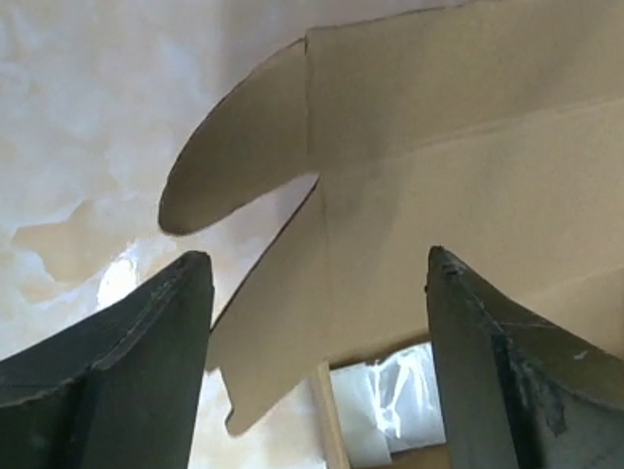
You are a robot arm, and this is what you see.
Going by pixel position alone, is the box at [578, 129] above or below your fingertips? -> In the image, the box at [578, 129] is above the fingertips.
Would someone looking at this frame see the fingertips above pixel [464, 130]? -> No.
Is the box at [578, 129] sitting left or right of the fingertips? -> I'd say right.
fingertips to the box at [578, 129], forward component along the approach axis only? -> I'd say 0.043 meters.
